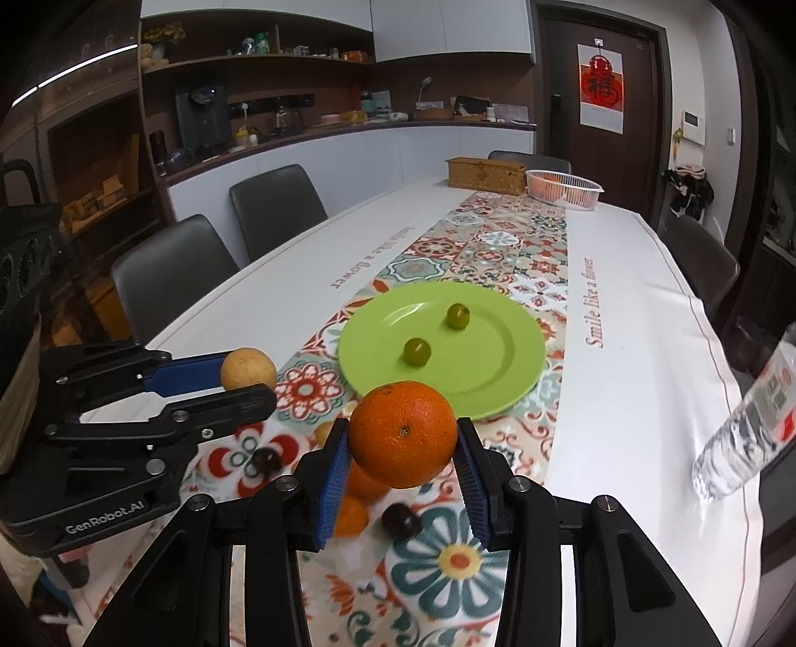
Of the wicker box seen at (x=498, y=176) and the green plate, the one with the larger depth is the wicker box.
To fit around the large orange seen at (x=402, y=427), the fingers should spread 4 centimetres.
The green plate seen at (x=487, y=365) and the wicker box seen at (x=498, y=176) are 80 centimetres apart.
